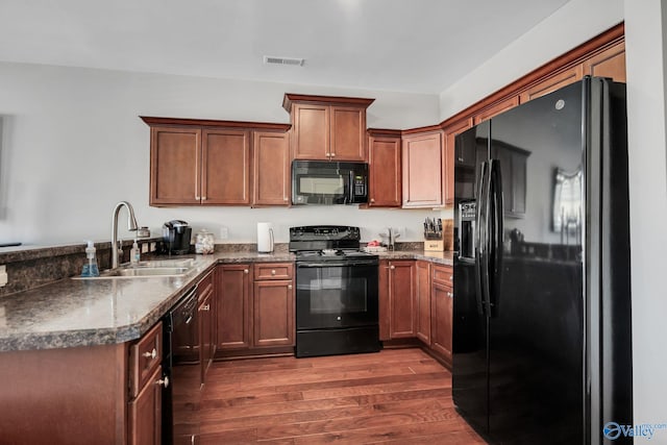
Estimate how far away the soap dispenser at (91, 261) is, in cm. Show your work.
Endpoints: (92, 241), (87, 277)
Physical span ≈ 20.0 cm
Apparent span = sqrt((92 - 87)^2 + (277 - 241)^2) = 36 px
Focal length ≈ 350 px
Depth = focal length * physical span / apparent span = 350 * 20.0 / 36 = 194.4 cm
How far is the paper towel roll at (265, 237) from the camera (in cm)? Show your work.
Endpoints: (265, 222), (265, 253)
Physical span ≈ 30.0 cm
Apparent span = 253 - 222 = 31 px
Depth = focal length * physical span / apparent span = 350 * 30.0 / 31 = 338.7 cm
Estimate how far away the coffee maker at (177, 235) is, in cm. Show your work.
Endpoints: (177, 219), (177, 255)
Physical span ≈ 33.1 cm
Apparent span = 255 - 219 = 36 px
Depth = focal length * physical span / apparent span = 350 * 33.1 / 36 = 321.8 cm
